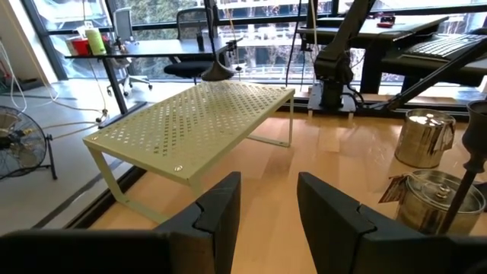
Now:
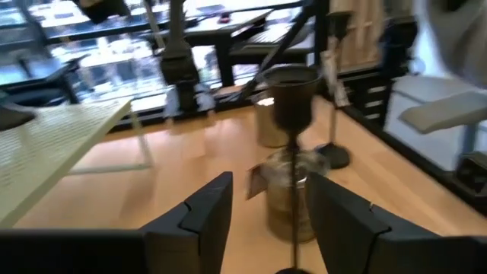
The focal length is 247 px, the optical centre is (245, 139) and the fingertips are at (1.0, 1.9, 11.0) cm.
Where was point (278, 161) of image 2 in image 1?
[425, 179]
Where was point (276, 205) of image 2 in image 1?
[410, 216]
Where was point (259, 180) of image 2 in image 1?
[396, 189]
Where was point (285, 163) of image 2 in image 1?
[433, 183]
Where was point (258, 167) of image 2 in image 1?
[403, 177]
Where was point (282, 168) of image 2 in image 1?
[429, 187]
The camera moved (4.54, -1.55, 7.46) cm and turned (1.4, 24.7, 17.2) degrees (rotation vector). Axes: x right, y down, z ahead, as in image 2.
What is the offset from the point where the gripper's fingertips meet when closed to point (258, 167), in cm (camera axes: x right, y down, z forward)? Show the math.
In image 1: (403, 177)
Lens distortion: small
With the camera's turn undone = (403, 177) rotated by (-1.4, -24.7, -17.2) degrees = (285, 150)
Shift in x = 285 - 258 = 27 px
Pixels from centre = 285 - 245 = 40 px
Depth = (focal length × move right - pixels from centre × move ahead) / shift = (247 × 4.54 - 40 × 7.46) / 27 = (1121.38 - 298.4) / 27 = 822.98 / 27 = 30.5 cm
Right of the camera = (x - centre x) × depth / focal length = (258 - 245) × 30.5 / 247 = 1.6 cm
Down from the camera = (y - centre y) × depth / focal length = (167 - 139) × 30.5 / 247 = 3.5 cm
From the fingertips = (right, down, depth) - fingertips = (1.6, 3.5, 30.5) - (1.0, 1.9, 11.0) = (0.6, 1.6, 19.5) cm
If I closed now, would that point be between the fingertips? no
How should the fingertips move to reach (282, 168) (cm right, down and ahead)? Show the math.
In image 1: (429, 187)
Lens distortion: small, but there's too little parallax to triangulate reliably
Estimated depth ≈ 28.6 cm
Right of the camera = (x - centre x) × depth / focal length = (282 - 245) × 28.6 / 247 = 4.3 cm
Down from the camera = (y - centre y) × depth / focal length = (168 - 139) × 28.6 / 247 = 3.4 cm
From the fingertips = (right, down, depth) - fingertips = (4.3, 3.4, 28.6) - (1.0, 1.9, 11.0) = (3.3, 1.5, 17.6) cm
If I closed now, would that point be between the fingertips? no
